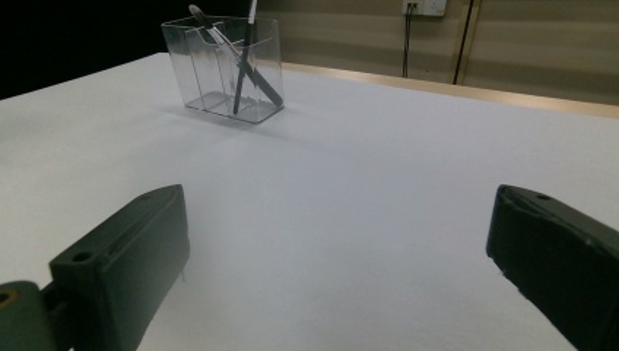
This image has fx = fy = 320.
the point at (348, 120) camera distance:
0.36 m
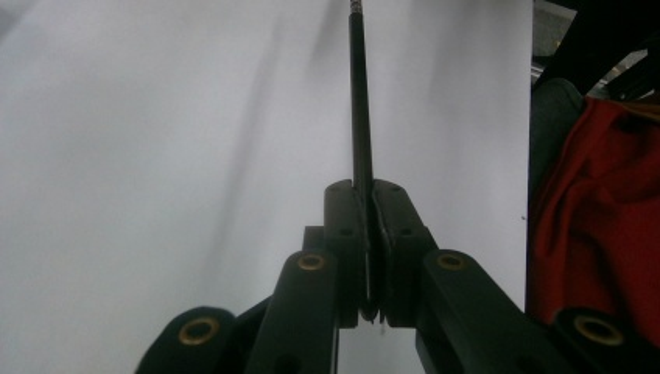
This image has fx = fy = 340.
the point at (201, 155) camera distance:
0.17 m
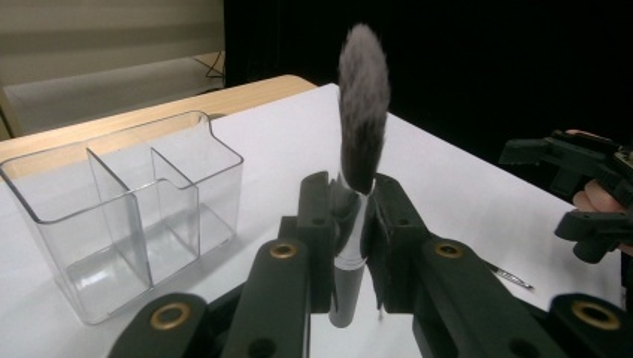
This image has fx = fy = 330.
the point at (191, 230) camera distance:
0.24 m
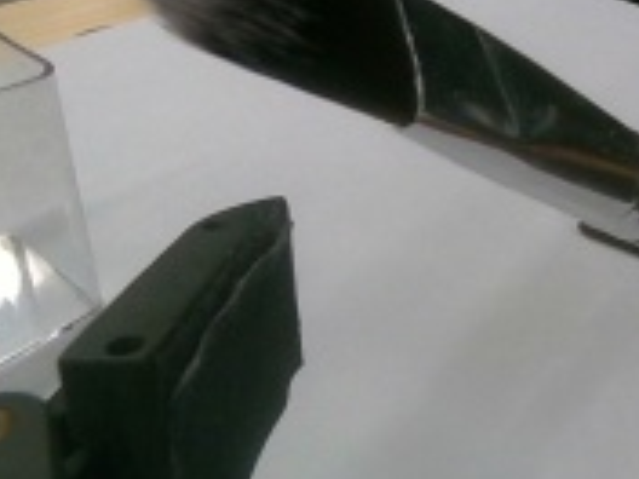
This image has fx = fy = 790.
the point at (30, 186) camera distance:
0.23 m
